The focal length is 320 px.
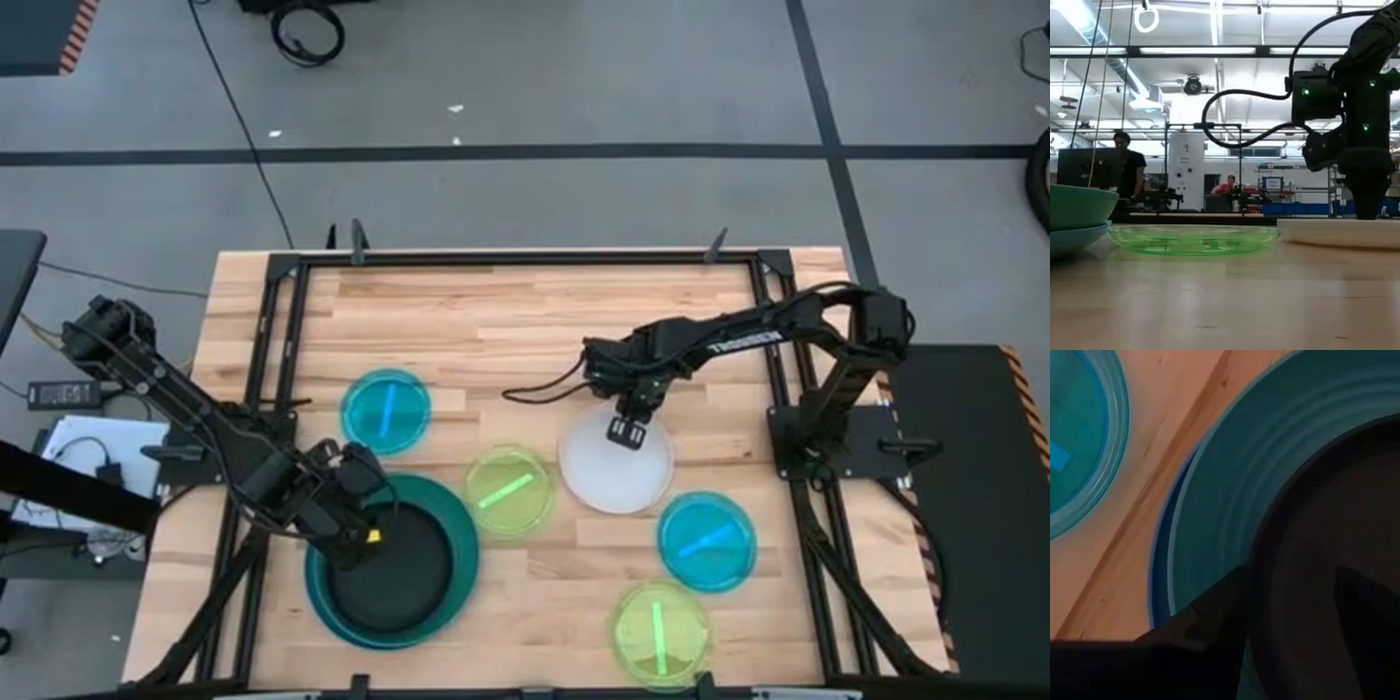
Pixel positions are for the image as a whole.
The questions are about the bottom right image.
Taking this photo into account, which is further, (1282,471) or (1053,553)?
(1053,553)

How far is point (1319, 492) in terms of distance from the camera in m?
0.16

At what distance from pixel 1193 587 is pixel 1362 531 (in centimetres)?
9.0

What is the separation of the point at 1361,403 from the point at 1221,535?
0.345 ft

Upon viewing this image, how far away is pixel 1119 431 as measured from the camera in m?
0.19

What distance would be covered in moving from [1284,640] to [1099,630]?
4.40 inches

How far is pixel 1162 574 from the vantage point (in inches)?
7.08

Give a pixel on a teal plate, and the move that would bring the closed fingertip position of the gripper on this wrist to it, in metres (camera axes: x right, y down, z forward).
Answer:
(1247, 467), offset (-0.013, -0.050, 0.055)

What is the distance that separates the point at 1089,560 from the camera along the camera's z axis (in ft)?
0.65

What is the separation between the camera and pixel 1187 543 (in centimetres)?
15.6

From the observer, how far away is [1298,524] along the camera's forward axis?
0.521 ft

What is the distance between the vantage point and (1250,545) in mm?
165

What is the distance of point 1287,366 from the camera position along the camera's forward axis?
14.8 cm

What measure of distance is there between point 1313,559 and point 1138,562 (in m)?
0.10

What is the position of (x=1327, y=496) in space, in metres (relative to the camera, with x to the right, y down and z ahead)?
(0.053, -0.015, 0.158)

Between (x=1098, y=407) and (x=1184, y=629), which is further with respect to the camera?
(x=1098, y=407)

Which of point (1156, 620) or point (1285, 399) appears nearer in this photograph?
point (1285, 399)

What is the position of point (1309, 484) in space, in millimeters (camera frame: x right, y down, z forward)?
(43, -20, 155)
